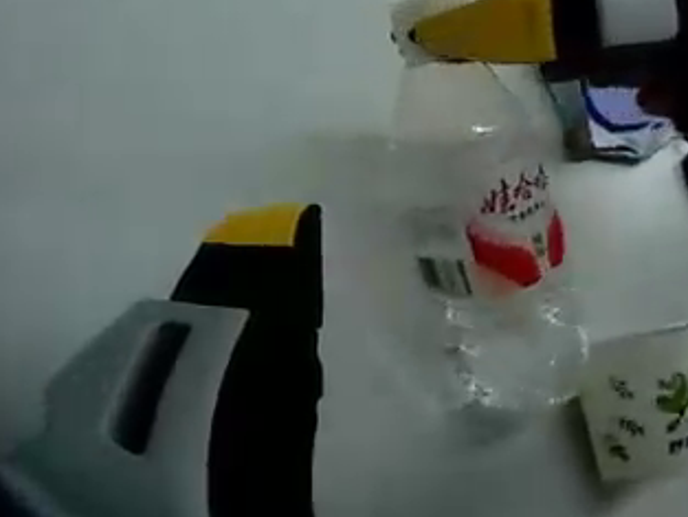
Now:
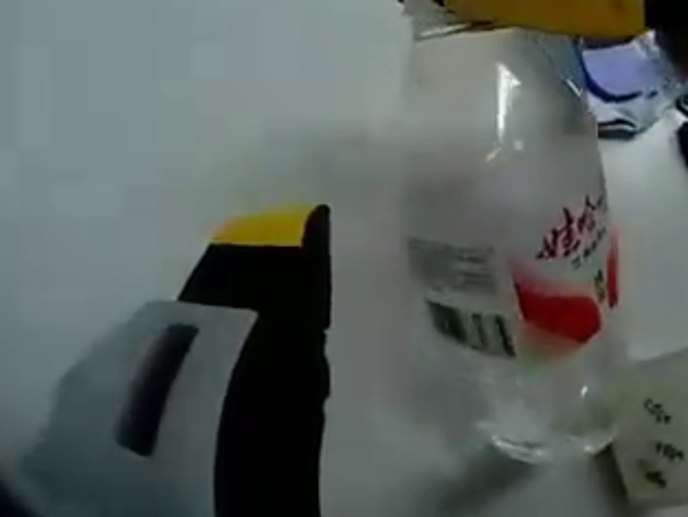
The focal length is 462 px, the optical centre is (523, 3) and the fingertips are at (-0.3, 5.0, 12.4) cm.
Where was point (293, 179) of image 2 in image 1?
[310, 174]
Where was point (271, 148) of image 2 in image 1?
[292, 151]
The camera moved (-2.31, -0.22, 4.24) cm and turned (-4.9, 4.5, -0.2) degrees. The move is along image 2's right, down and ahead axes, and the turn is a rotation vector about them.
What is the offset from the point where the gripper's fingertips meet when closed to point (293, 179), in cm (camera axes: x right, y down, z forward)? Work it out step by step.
In image 1: (310, 174)
Lens distortion: large, but it mostly cancels out here
With the camera's turn undone = (310, 174) rotated by (4.9, -4.5, 0.2) degrees = (270, 135)
Shift in y = 135 − 179 = -44 px
Pixels from centre = 135 − 3 = 132 px
Depth = (focal length × move down − pixels from centre × move ahead) ÷ shift = (462 × (-0.22) − 132 × 4.24) ÷ (-44) = (-101.64 − 559.68) ÷ (-44) = -661.32 ÷ (-44) = 15.0 cm
Right of the camera ≈ -8.7 cm
Down from the camera ≈ 6.6 cm
From the fingertips = (right, down, depth) − fingertips = (-8.7, 6.6, 15.0) − (-0.3, 5.0, 12.4) = (-8.4, 1.6, 2.6) cm
Between the fingers? no
